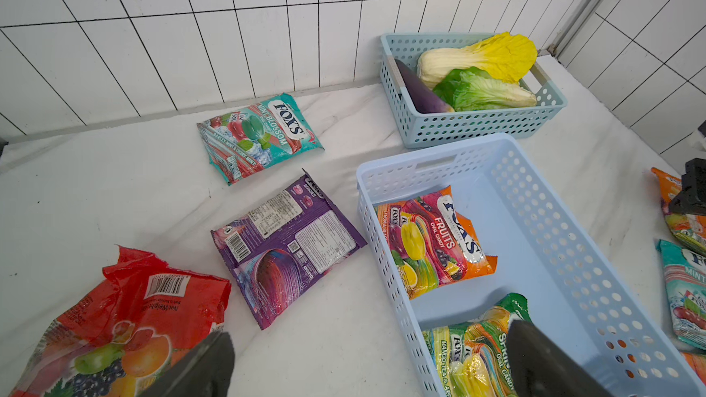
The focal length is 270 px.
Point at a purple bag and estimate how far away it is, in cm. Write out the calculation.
Pixel: (279, 248)
Opposite edges: (251, 211), (312, 284)
Span in pixels = sqrt((312 - 251)**2 + (284 - 211)**2) = 95 px
Actual span ~ 11.9 cm
Depth = focal length * actual span / span in pixels = 270 * 11.9 / 95 = 33.8 cm
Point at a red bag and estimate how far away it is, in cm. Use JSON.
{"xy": [106, 349], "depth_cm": 23.7}
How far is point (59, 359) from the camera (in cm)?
22.9
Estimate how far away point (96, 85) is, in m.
0.401
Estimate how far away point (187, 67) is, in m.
0.428
